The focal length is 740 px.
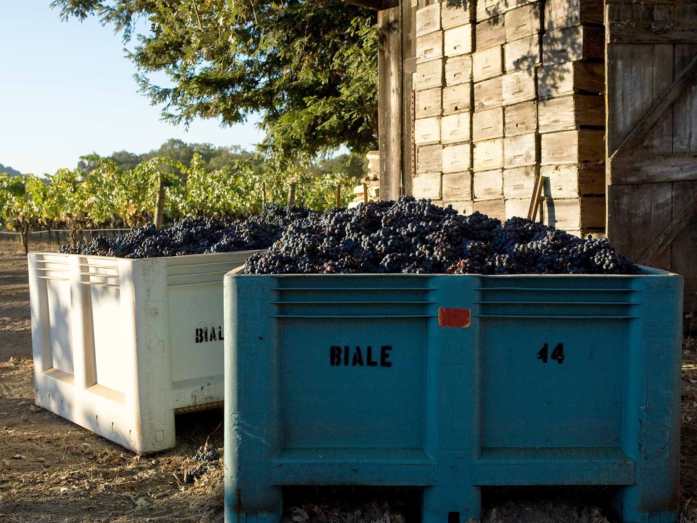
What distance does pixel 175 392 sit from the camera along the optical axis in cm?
394

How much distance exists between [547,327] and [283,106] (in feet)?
46.9

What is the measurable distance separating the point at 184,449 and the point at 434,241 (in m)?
1.97

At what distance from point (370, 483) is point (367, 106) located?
37.8ft

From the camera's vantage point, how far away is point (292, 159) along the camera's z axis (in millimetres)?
16228

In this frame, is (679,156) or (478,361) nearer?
(478,361)

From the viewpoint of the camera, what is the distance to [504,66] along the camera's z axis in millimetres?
7129

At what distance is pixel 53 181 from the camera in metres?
23.1

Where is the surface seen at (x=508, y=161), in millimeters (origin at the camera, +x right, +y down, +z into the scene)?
(1550, -976, 7115)

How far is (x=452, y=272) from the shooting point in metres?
2.72

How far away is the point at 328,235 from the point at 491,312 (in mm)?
808

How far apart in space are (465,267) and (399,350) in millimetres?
389

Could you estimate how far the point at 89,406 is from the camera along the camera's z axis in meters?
4.29

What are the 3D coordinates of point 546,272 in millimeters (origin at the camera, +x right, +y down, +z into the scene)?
(752, 40, 2788)

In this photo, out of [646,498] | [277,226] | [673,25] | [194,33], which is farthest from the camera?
[194,33]

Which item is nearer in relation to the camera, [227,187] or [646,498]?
[646,498]

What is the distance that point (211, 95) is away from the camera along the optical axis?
16861 mm

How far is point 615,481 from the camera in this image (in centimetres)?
265

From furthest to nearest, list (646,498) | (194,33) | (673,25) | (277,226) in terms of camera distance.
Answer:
1. (194,33)
2. (673,25)
3. (277,226)
4. (646,498)

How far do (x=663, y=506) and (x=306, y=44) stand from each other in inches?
518

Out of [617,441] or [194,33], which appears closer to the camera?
[617,441]

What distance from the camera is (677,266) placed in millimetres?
6445

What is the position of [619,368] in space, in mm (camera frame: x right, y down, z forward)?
(983, 389, 2682)
